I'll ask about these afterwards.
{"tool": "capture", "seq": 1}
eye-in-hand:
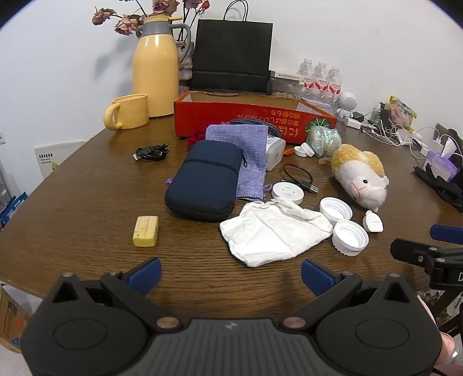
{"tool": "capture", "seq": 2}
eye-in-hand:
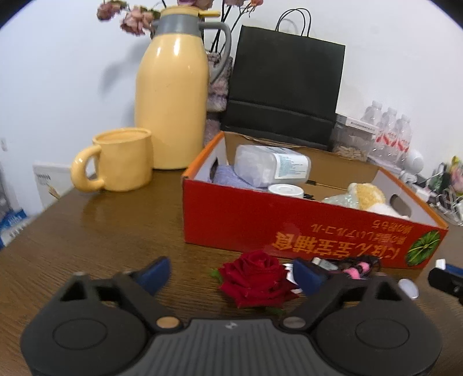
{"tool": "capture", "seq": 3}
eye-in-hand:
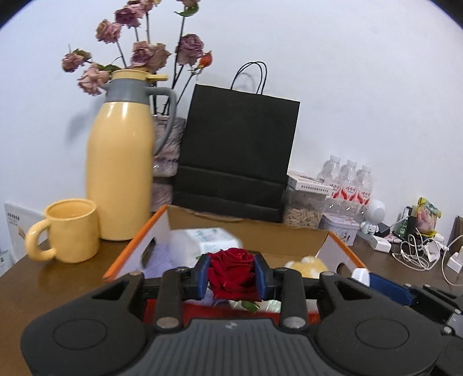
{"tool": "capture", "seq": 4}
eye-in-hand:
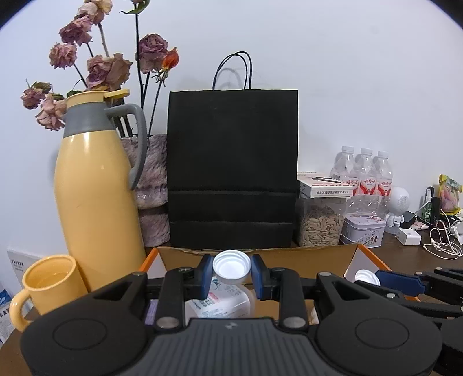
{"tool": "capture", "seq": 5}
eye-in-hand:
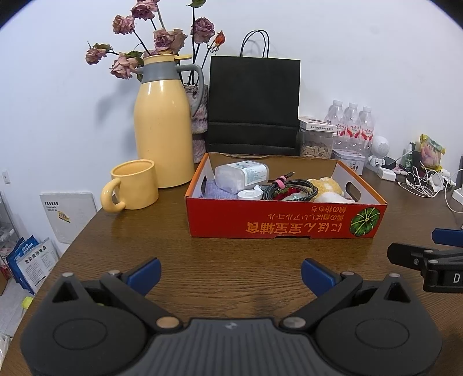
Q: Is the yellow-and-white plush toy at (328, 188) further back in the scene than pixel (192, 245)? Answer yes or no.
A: Yes
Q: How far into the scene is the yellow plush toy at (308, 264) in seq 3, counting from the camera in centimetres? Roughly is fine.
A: 29 cm
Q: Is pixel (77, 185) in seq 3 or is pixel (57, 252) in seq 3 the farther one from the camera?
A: Pixel (77, 185) in seq 3
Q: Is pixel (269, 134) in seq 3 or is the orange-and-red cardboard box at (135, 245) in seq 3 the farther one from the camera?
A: Pixel (269, 134) in seq 3
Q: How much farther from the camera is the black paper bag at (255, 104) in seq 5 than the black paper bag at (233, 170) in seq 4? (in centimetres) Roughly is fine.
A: 14 cm
